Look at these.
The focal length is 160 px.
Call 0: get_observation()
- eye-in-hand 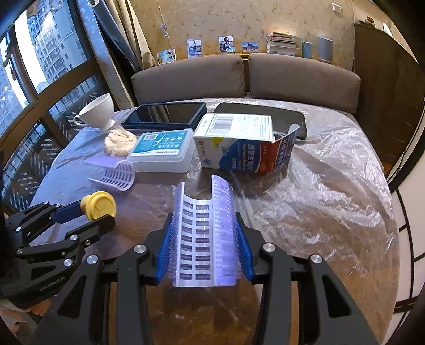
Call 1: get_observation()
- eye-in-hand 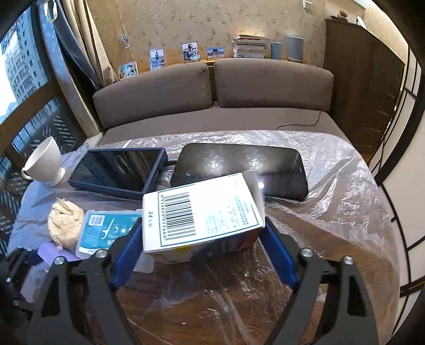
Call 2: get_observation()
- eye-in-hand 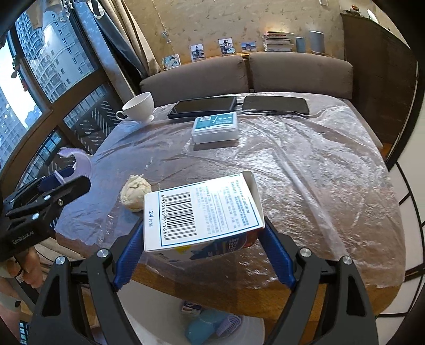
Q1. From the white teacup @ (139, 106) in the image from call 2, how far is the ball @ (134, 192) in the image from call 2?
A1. 9.5 in

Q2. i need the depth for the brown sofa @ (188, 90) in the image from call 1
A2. 38.7 in

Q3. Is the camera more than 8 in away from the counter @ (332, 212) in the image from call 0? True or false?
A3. False

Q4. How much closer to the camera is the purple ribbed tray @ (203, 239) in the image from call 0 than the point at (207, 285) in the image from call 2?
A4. 2.4 in

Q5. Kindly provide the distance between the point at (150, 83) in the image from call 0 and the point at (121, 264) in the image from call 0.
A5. 55.5 in

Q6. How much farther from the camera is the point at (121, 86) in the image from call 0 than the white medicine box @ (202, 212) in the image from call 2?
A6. 40.4 in

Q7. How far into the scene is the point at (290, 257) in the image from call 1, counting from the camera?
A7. 2.7 in

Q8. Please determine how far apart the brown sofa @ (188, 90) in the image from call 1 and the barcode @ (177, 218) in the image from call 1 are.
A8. 42.5 in

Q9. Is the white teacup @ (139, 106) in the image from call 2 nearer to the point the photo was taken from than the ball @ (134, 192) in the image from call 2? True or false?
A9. False

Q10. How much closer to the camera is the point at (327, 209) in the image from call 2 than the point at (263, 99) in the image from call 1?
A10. 32.9 in

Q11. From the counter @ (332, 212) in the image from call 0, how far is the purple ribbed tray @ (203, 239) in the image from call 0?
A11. 5.1 in

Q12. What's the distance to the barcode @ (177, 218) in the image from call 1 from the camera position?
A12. 4.0 in

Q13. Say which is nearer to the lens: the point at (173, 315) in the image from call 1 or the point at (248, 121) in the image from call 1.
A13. The point at (173, 315) in the image from call 1

